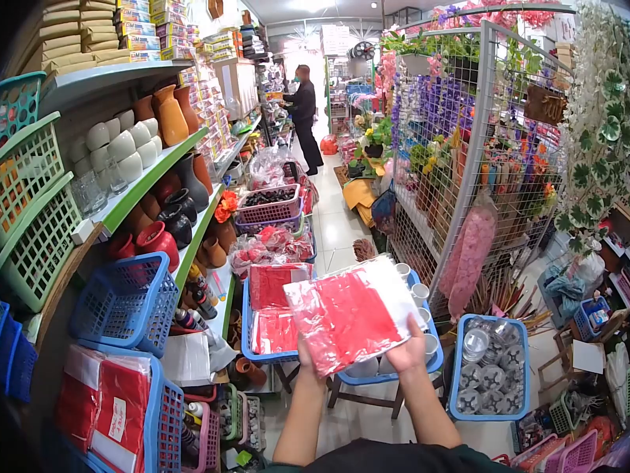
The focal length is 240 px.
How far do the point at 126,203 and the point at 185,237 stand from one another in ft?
1.239

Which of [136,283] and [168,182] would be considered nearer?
[136,283]

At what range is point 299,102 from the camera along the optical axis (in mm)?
2617

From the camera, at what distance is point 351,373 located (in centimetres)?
60.2

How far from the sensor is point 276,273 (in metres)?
0.982

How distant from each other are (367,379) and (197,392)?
0.663m

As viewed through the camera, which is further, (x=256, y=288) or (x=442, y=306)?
(x=442, y=306)

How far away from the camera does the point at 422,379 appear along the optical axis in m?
0.349

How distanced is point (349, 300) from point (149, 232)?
0.733m

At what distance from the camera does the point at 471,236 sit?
795 millimetres

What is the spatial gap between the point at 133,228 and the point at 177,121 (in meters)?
0.484

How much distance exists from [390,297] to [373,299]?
0.111 ft

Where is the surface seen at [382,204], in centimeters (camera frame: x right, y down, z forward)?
(50.5, -23.9, 176.8)

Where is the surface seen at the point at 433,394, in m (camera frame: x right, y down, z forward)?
(0.207, 0.290, 0.329)

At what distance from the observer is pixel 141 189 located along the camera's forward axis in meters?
0.594

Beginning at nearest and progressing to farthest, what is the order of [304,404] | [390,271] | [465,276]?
[304,404]
[390,271]
[465,276]

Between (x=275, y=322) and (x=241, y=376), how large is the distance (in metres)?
0.506

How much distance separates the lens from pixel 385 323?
425mm

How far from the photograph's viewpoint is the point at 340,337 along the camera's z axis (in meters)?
0.422

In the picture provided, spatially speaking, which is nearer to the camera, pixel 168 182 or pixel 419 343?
pixel 419 343

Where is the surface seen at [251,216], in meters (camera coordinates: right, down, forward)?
(-0.410, -0.124, 1.511)

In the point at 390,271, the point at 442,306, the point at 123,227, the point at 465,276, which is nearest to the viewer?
the point at 390,271

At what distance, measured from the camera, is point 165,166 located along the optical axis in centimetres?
75.2
